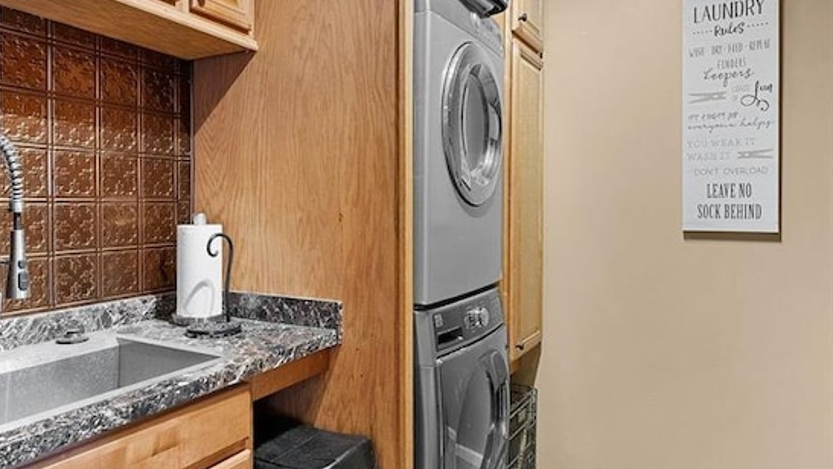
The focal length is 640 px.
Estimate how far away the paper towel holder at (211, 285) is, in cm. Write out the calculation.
Edges: (207, 223), (207, 336)
Real size ≈ 32.7 cm
Apparent size = 336 − 223 = 113 px
Depth = focal length × real size / apparent size = 640 × 32.7 / 113 = 185.2 cm
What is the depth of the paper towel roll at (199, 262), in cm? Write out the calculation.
Edges: (201, 214), (199, 321)
Real size ≈ 31.1 cm
Apparent size = √((201 − 199)² + (321 − 214)²) = 107 px
Depth = focal length × real size / apparent size = 640 × 31.1 / 107 = 186.0 cm
